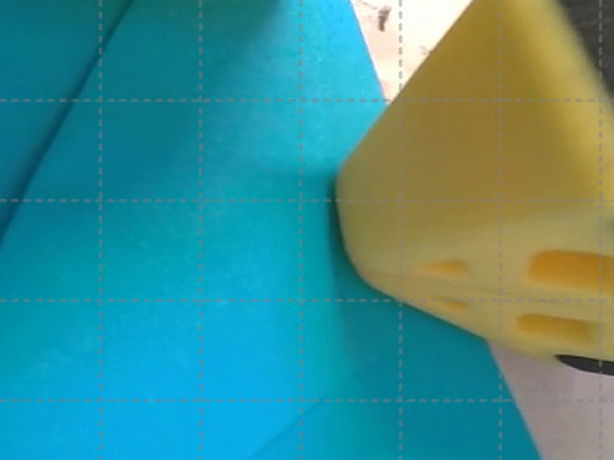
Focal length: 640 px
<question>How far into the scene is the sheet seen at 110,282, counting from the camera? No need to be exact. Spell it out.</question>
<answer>six centimetres</answer>
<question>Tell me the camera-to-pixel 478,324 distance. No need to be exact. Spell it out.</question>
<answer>ten centimetres</answer>
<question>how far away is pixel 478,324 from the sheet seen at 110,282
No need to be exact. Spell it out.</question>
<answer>five centimetres</answer>
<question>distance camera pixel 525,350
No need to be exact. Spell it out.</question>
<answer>ten centimetres</answer>
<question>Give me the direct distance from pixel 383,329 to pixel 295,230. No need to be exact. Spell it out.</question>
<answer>two centimetres</answer>
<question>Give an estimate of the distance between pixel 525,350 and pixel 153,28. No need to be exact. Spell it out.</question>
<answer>seven centimetres</answer>
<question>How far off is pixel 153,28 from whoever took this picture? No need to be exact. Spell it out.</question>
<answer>eight centimetres</answer>
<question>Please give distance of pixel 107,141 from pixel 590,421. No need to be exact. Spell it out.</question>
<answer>eleven centimetres</answer>
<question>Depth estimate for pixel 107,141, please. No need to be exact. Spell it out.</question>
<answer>seven centimetres</answer>
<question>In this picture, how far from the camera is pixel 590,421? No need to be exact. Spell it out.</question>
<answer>thirteen centimetres</answer>
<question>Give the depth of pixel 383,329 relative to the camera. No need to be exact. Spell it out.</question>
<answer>nine centimetres</answer>
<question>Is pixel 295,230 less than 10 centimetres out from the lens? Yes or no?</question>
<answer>yes</answer>
